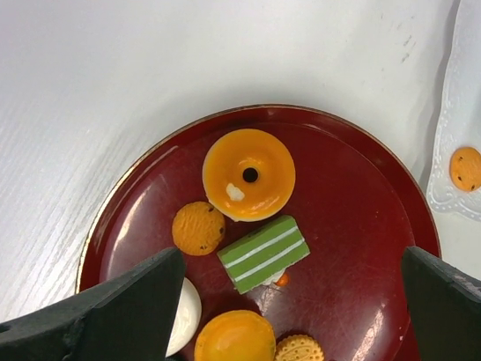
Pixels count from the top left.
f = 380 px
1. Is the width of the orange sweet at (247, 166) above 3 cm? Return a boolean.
True
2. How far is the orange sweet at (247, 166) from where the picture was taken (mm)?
285 mm.
